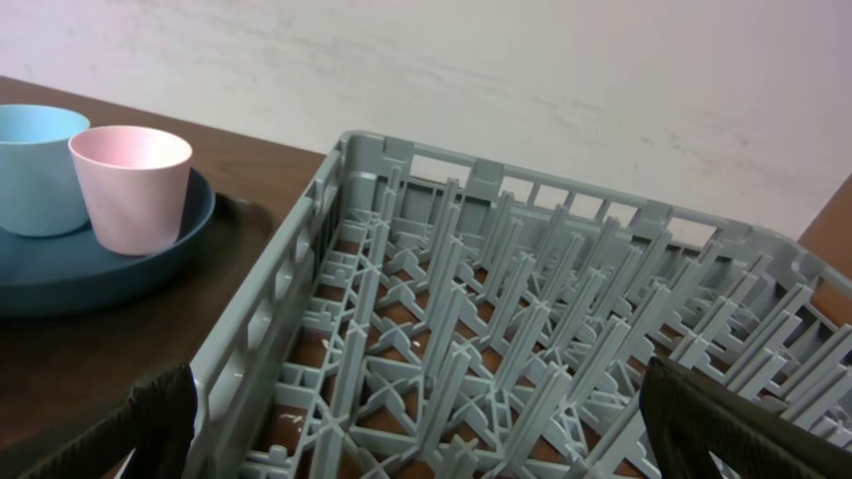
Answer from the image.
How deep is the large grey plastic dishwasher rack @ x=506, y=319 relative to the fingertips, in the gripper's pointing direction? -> 211 millimeters.
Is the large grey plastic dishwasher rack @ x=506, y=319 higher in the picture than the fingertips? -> Yes.
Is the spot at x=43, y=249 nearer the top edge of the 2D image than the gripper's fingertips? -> Yes.
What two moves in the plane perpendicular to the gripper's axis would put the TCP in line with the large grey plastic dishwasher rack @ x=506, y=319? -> 65 millimeters to the right; 129 millimeters down.
